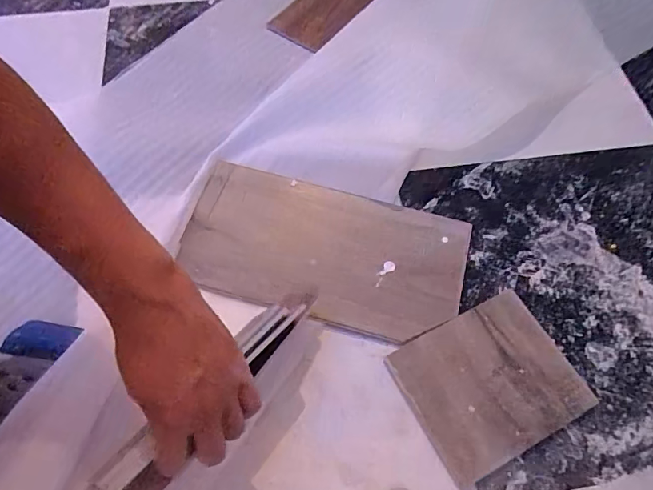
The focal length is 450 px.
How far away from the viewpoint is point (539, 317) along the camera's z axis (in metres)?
0.508

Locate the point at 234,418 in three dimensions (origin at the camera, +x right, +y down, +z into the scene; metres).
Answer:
(-0.072, 0.135, 0.350)

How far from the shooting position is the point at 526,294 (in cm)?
52.0

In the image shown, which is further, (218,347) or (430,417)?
(430,417)

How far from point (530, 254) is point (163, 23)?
0.670 meters

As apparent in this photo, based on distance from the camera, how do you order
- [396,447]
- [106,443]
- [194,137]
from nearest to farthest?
1. [106,443]
2. [396,447]
3. [194,137]

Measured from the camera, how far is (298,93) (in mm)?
644

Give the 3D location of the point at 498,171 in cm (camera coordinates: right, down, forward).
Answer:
(22.7, -9.7, 59.8)

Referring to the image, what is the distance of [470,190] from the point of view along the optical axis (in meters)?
0.589

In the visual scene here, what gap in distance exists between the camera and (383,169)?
0.576 meters

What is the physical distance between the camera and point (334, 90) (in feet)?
2.069

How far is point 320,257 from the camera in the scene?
0.541 meters

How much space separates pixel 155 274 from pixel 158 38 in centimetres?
57.8

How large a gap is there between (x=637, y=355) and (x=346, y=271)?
1.085ft

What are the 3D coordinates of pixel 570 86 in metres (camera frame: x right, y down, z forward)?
(0.335, -0.217, 0.624)

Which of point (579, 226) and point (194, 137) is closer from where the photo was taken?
point (579, 226)

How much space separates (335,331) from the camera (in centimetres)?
50.5

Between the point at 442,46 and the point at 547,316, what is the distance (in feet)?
1.287

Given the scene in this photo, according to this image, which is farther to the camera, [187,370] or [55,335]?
[55,335]

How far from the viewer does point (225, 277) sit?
0.524 meters

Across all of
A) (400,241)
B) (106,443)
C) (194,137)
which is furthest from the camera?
(194,137)

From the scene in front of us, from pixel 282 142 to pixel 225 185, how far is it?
98 millimetres

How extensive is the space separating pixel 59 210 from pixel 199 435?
0.188 m
